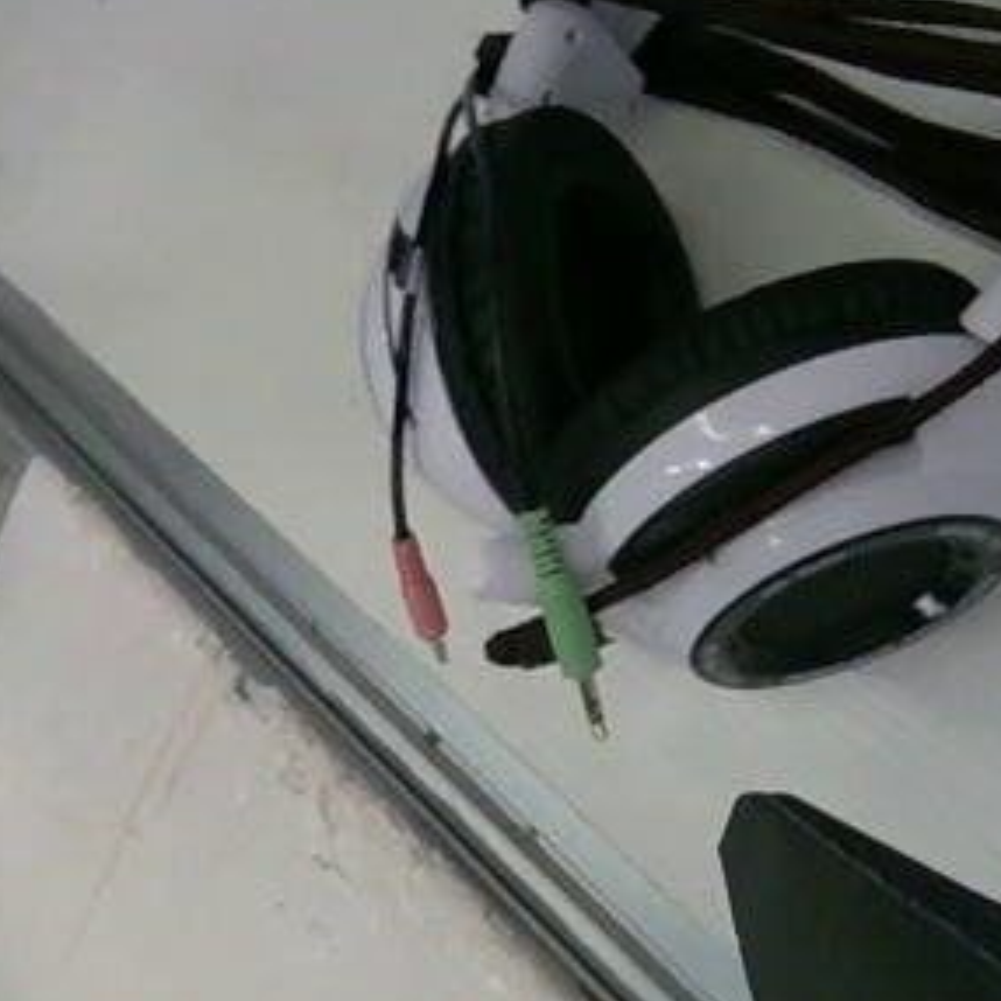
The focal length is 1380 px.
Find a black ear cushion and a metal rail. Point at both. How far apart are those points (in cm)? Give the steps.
Black ear cushion: pixel (827, 309), depth ≈ 25.3 cm
Metal rail: pixel (526, 845), depth ≈ 38.3 cm
Difference in the image plane ≈ 12.6 cm
Depth difference = 38.3 - 25.3 = 13.0 cm
Total distance = √(difference in the image plane² + depth difference²) = √(12.6² + 13.0²) = 18.1 cm
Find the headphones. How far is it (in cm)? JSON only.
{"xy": [782, 477], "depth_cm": 25.1}
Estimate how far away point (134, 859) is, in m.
0.486
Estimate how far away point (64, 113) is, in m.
0.528
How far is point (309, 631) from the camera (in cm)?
43.9
